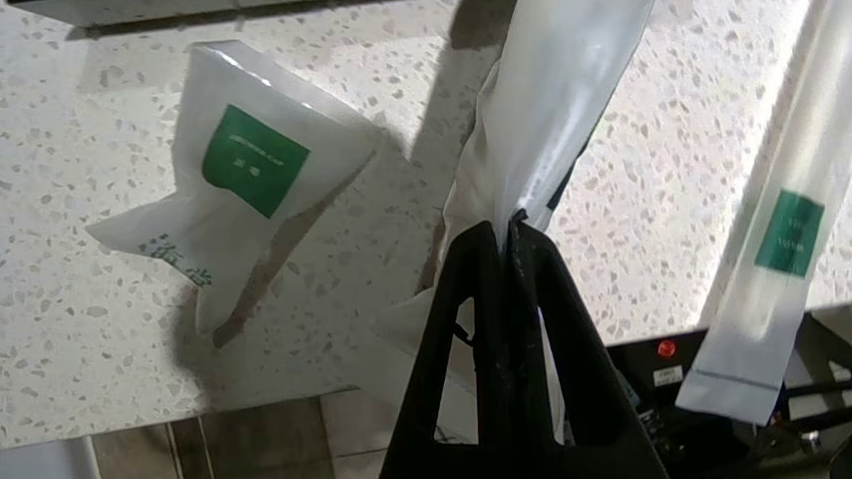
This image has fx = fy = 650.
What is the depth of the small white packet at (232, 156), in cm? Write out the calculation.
Physical size ≈ 7.7 cm
Endpoints: (146, 255), (301, 78)
Size in the image = √((301 − 146)² + (255 − 78)²) = 235 px
Depth = focal length × physical size ÷ size in the image = 650 × 7.7 ÷ 235 = 21.3 cm
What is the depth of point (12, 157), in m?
0.226
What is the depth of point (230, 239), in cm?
19.4
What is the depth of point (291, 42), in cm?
22.6
